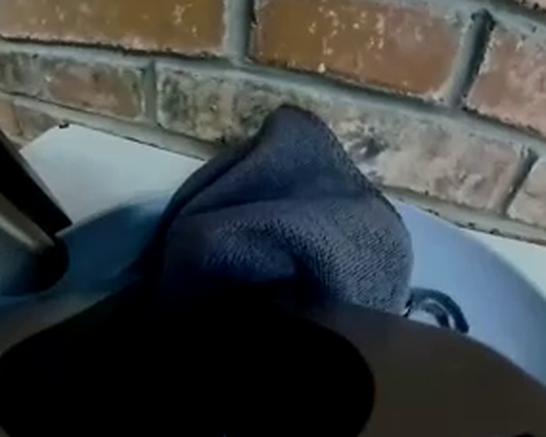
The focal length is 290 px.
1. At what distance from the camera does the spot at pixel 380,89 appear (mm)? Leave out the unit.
145
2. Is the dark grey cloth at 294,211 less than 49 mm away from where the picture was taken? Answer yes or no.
no
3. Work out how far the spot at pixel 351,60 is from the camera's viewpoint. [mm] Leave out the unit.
137
